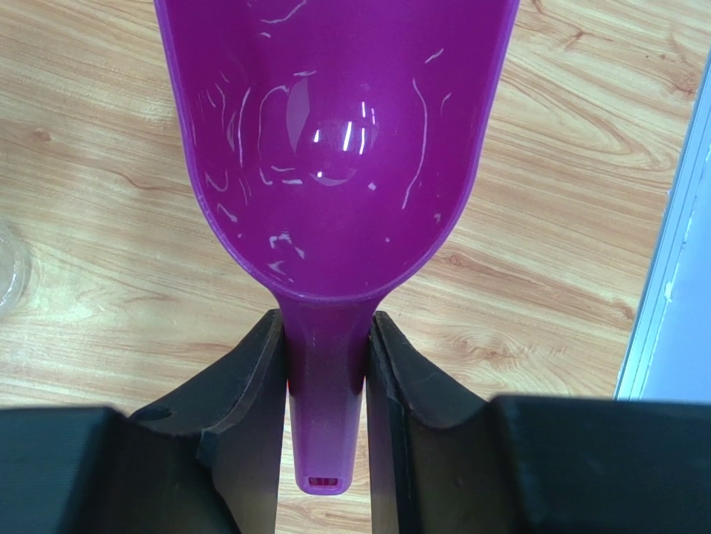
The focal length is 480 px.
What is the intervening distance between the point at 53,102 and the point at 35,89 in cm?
1.2

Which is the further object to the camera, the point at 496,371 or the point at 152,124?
the point at 496,371

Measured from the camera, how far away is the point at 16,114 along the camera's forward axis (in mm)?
257

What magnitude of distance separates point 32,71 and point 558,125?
333 mm

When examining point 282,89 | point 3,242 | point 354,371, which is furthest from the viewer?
point 3,242

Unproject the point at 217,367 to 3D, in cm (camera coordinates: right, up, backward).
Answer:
(-2.8, -2.0, -9.5)

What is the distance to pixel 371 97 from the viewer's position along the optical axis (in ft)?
0.306

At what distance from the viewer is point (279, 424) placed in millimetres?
115

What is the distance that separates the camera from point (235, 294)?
11.49 inches

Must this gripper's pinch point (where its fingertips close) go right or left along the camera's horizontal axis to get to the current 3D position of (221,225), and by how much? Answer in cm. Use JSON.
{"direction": "left", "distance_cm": 1.8}

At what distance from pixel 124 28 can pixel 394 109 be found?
0.249m

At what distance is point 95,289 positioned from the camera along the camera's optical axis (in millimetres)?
273

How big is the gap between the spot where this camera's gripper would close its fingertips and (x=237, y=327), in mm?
159

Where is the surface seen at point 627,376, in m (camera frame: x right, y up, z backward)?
(0.199, -0.080, -0.363)

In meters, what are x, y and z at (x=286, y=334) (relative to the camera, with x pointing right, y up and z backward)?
(-0.018, -0.017, -0.121)

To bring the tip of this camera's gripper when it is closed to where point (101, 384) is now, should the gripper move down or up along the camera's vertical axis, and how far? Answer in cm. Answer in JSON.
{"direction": "down", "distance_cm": 5.4}

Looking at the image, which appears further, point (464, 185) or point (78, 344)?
point (78, 344)

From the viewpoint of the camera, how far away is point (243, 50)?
8.5 cm

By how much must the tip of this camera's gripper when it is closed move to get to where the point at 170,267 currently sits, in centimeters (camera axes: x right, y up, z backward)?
(-10.1, 1.6, -13.3)

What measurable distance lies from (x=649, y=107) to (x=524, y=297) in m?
0.164

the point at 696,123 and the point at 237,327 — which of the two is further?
the point at 696,123

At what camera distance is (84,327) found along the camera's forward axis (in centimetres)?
27.2

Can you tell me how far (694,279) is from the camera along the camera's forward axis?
0.375 meters

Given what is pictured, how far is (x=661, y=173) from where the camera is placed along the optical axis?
0.357 meters

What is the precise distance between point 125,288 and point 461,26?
0.829ft

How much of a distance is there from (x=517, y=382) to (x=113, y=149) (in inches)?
11.94

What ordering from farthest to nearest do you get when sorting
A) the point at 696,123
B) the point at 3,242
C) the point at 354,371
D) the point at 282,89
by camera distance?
the point at 696,123, the point at 3,242, the point at 354,371, the point at 282,89
